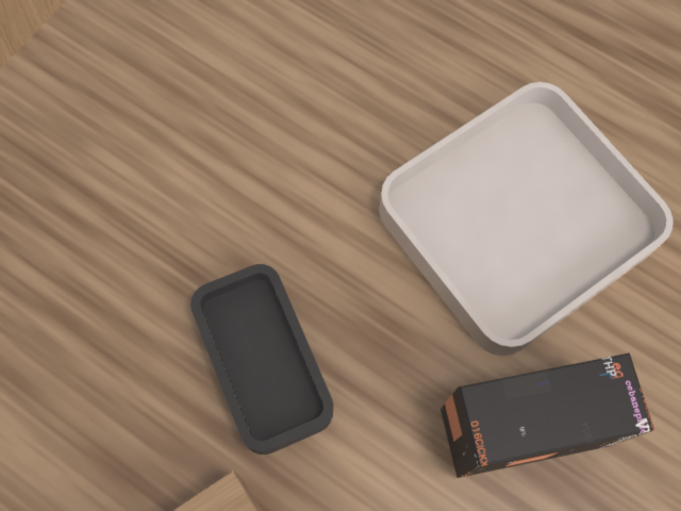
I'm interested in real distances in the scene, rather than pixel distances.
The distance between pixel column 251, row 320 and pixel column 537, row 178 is 5.4 inches.
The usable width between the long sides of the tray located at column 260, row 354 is 1.2 inches.
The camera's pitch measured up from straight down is 20°.
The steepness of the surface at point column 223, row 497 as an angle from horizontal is 0°.
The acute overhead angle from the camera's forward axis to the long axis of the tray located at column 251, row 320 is 26°.
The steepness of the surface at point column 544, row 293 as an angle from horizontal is 0°.
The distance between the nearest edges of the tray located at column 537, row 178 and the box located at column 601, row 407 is 0.6 inches.
